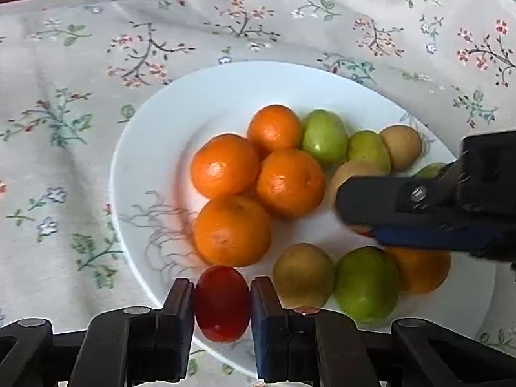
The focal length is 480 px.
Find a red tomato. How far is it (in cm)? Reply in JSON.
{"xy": [223, 294], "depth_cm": 14.4}
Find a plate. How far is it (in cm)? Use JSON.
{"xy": [155, 201], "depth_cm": 21.8}
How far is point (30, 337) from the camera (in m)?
0.091
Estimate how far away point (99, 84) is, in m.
0.279
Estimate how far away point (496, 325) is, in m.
0.221
